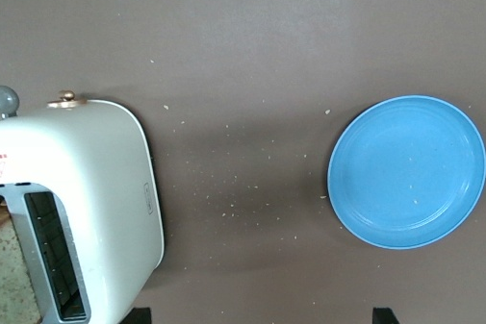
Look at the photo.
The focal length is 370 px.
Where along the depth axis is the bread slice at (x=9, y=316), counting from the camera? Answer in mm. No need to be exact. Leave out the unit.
307
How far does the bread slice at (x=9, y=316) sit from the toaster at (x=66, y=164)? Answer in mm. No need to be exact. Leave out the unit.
135
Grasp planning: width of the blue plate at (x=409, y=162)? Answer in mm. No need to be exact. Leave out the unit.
199
